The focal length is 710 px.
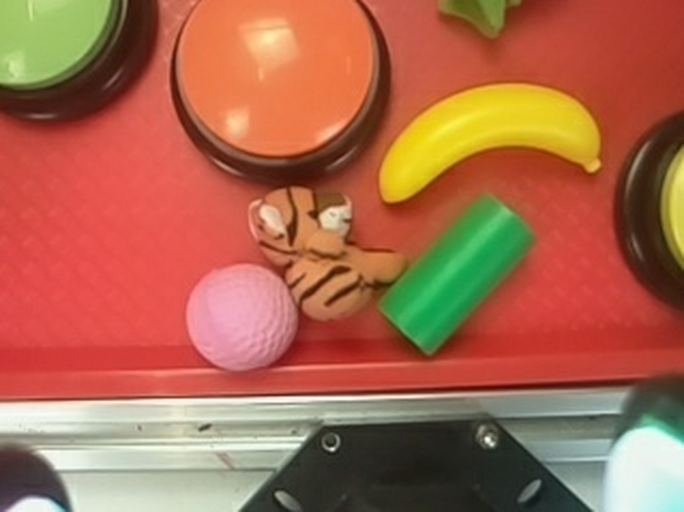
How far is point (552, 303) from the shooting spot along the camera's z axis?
0.289 metres

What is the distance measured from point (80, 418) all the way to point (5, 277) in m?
0.066

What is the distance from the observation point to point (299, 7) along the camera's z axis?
25.6cm

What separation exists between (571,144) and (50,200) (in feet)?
0.690

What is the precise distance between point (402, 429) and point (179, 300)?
0.337ft

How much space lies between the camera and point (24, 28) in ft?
0.843

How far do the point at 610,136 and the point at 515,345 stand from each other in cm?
9.6

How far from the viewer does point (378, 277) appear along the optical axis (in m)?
0.273

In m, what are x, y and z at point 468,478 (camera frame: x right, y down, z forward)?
(0.047, 0.083, 0.264)

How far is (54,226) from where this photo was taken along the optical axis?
28.9 cm

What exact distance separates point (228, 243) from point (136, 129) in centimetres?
6.0

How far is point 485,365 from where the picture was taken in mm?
274

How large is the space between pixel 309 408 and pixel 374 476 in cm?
3.6

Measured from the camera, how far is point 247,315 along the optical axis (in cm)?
25.5

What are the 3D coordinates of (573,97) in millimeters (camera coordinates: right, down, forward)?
(96, -66, 290)

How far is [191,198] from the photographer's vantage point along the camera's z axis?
0.950 ft

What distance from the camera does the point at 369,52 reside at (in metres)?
0.259

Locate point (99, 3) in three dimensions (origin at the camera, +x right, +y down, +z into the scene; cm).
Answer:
(-9.0, -9.4, 25.8)
